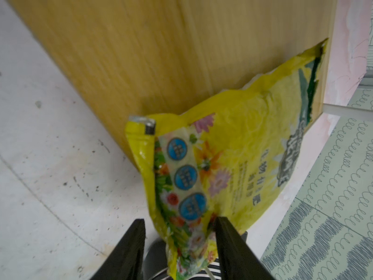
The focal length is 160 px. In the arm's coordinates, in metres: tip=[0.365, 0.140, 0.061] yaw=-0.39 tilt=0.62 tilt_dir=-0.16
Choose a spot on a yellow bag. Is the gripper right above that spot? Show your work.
Yellow bag: at (235, 145)
Spot straight below the gripper: (179, 226)
Gap right in the picture ~ 0.018 m
Gap up in the picture ~ 0.052 m
Picture right, in the arm's axes = (cos(yaw), sin(yaw)) = (cos(-0.39), sin(-0.39)) = (0.925, -0.380)
Picture up, in the arm's axes = (-sin(yaw), cos(yaw)) = (0.380, 0.925)
Move = gap right * picture right + gap up * picture up = 0.018 * (0.925, -0.380) + 0.052 * (0.380, 0.925) = (0.036, 0.041) m
Target = tip + move = (0.365, 0.140) + (0.036, 0.041) = (0.401, 0.181) m
Length of the move = sqrt(0.036**2 + 0.041**2) = 0.055 m
Lined up (within 0.02 m)? 0.055 >= 0.02, so no
